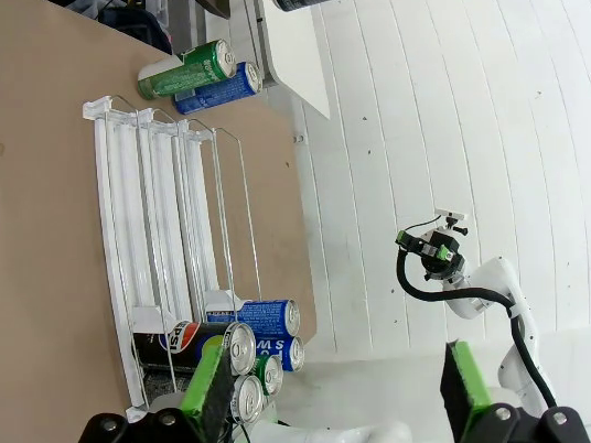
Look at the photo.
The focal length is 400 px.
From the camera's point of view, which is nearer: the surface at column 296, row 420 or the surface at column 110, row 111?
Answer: The surface at column 110, row 111.
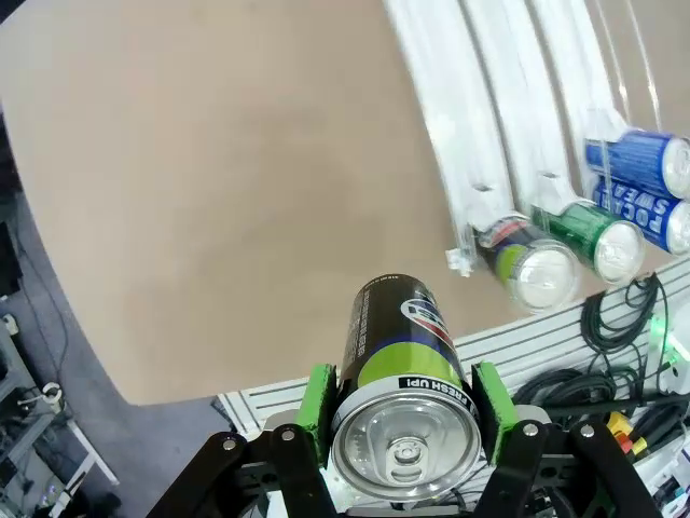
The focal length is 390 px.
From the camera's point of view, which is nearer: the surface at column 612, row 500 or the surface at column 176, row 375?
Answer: The surface at column 612, row 500.
